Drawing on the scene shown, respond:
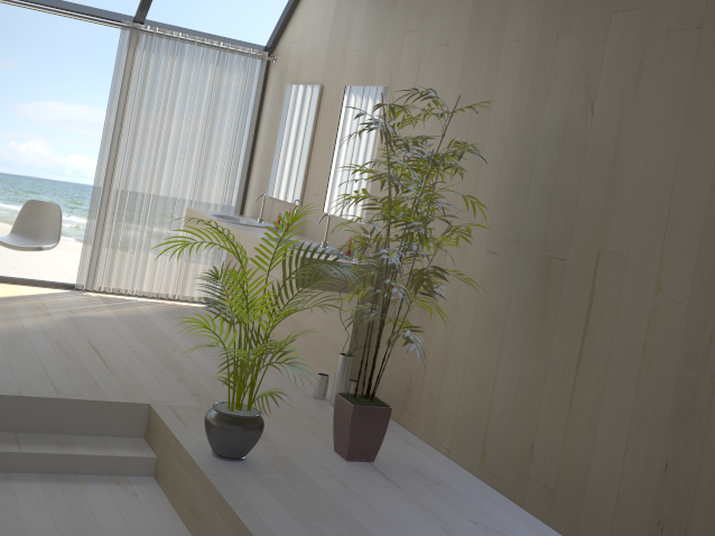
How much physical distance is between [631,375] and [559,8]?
1743 millimetres

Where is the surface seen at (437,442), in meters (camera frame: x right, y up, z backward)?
(0.40, -0.87, -5.10)

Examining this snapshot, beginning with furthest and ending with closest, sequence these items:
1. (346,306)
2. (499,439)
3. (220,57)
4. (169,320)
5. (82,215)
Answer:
(82,215), (220,57), (169,320), (346,306), (499,439)

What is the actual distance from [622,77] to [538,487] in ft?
5.80

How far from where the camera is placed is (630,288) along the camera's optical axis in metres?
3.95

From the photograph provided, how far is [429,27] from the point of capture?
565 cm

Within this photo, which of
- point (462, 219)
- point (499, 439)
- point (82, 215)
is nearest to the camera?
point (499, 439)

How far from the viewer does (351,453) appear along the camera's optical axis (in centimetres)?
462

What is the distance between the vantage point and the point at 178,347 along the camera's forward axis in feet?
20.8

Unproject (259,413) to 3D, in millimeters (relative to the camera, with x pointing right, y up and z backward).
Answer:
(-424, -622, -4361)

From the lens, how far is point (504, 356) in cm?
466

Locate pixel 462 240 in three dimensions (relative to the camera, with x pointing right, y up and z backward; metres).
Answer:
(0.54, 0.14, -5.09)

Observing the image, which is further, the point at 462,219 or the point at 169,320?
the point at 169,320

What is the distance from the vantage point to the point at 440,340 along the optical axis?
517 cm

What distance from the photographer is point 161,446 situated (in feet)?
15.3

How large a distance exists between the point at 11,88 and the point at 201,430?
1369cm

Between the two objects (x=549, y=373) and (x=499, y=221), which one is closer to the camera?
(x=549, y=373)

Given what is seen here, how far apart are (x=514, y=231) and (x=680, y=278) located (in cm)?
109

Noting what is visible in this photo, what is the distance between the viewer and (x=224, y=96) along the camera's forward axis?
7.79 meters

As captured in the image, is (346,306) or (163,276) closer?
(346,306)

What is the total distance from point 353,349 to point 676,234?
247cm

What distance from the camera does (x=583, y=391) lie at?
13.6 ft

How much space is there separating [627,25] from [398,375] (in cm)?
232
